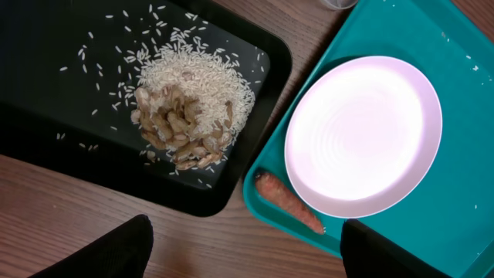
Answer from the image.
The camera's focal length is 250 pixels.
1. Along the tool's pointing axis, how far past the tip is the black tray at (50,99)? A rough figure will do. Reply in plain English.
The forward offset of the black tray at (50,99) from the gripper's fingertips along the tool axis is 6in.
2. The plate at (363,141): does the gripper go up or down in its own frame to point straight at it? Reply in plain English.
To aim directly at the plate at (363,141), the end effector must shift, in its own frame, down.
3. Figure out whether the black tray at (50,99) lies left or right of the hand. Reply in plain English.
In the photo, the black tray at (50,99) is found to the left of the gripper.
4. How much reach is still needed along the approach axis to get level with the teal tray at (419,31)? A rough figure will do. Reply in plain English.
Depth-wise, along the approach, the teal tray at (419,31) lies in front of the fingers by 9in.
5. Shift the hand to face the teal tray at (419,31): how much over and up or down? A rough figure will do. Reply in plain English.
The sideways and vertical offset from the gripper's axis to the teal tray at (419,31) is 7in to the right and 2in up.
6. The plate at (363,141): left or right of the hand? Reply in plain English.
To bring the tool in line with the plate at (363,141), nudge it right.
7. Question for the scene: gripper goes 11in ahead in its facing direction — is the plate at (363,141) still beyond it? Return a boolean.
false
